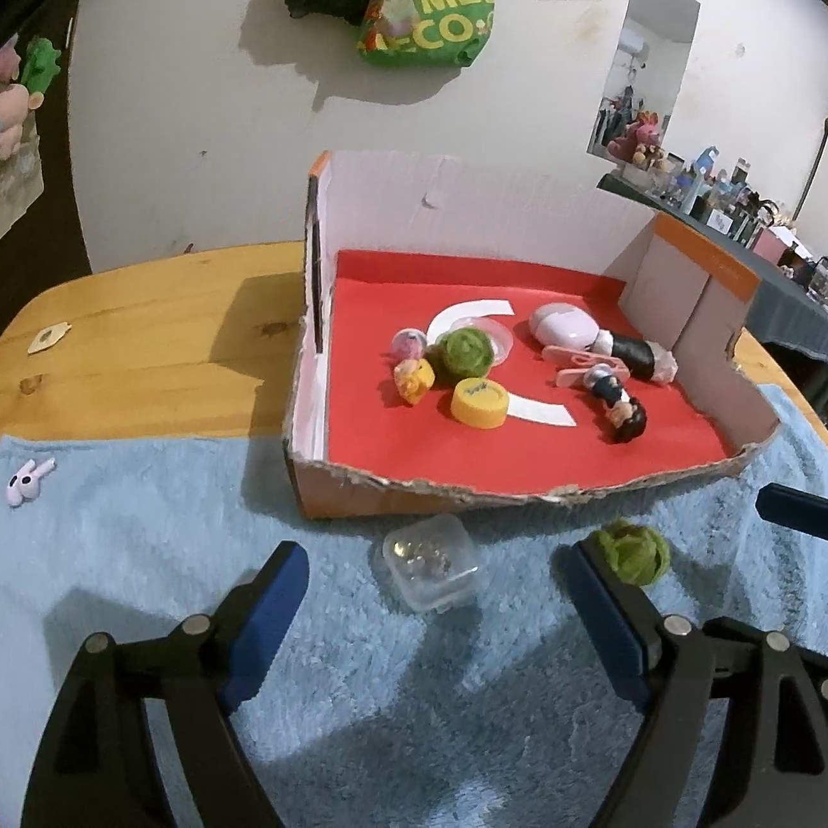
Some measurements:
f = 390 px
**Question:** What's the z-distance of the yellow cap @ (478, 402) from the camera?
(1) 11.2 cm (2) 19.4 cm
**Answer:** (2) 19.4 cm

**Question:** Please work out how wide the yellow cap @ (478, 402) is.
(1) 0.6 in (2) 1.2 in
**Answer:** (2) 1.2 in

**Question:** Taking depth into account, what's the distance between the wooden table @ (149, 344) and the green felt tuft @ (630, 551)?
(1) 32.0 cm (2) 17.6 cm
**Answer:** (1) 32.0 cm

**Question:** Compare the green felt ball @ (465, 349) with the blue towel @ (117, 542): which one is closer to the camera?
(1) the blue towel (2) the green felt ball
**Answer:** (1) the blue towel

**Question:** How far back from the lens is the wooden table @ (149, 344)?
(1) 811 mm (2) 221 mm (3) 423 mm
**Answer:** (2) 221 mm

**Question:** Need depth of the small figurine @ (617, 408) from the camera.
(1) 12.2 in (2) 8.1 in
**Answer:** (2) 8.1 in

